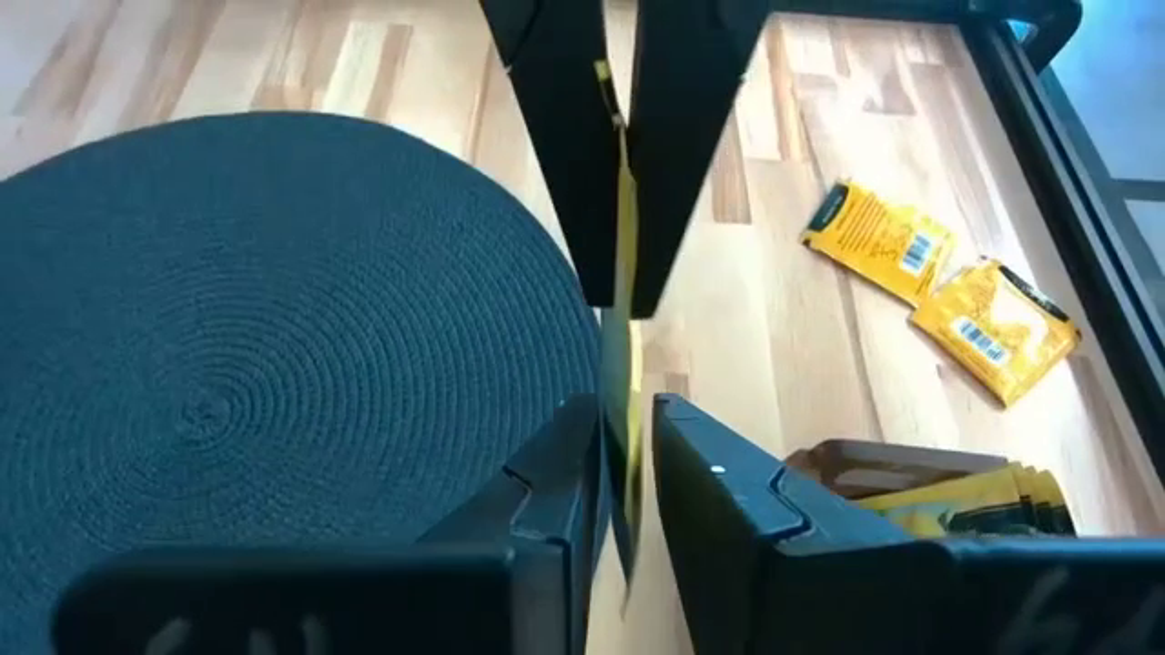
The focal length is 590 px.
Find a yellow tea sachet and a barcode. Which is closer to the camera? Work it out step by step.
Yellow tea sachet: pixel (876, 235), depth ≈ 33.9 cm
Barcode: pixel (989, 346), depth ≈ 30.7 cm
Depths: 30.7 < 33.9
Answer: barcode
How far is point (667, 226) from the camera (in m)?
0.077
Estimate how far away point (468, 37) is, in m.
0.406
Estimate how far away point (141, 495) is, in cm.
24.9
